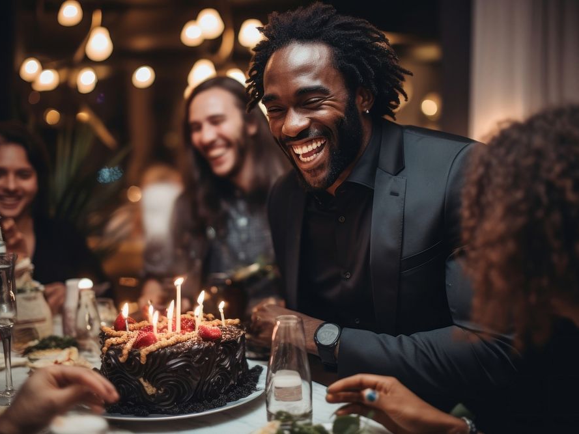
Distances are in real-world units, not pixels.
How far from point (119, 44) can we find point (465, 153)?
26.4 feet

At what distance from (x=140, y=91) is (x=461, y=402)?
8.65 meters

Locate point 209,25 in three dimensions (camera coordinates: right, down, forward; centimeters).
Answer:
(-65, -155, 469)

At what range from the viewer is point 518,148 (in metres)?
1.21

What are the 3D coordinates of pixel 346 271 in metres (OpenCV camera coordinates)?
(0.24, 0.22, 2.39)

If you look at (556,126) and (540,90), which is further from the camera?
(540,90)

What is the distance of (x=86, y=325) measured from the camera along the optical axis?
2390 mm

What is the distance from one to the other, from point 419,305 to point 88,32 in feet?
13.2

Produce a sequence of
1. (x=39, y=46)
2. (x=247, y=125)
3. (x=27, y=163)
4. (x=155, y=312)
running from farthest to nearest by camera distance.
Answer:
(x=39, y=46) > (x=247, y=125) > (x=27, y=163) > (x=155, y=312)

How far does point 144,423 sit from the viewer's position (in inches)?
66.8

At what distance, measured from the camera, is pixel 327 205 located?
8.18 feet

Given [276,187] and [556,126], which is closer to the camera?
[556,126]

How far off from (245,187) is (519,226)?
9.72 feet

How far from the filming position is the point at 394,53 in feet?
7.73

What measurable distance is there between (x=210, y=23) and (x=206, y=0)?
344 cm

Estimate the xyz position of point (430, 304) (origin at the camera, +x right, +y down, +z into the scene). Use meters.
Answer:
(0.53, 0.33, 2.17)

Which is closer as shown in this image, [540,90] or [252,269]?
[252,269]

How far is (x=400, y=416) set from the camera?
58.2 inches

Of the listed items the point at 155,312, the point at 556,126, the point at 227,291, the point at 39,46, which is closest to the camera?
the point at 556,126

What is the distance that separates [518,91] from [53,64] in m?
3.72

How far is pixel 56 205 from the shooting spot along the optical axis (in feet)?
13.4

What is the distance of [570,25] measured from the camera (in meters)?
3.94

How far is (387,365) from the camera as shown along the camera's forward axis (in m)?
1.91
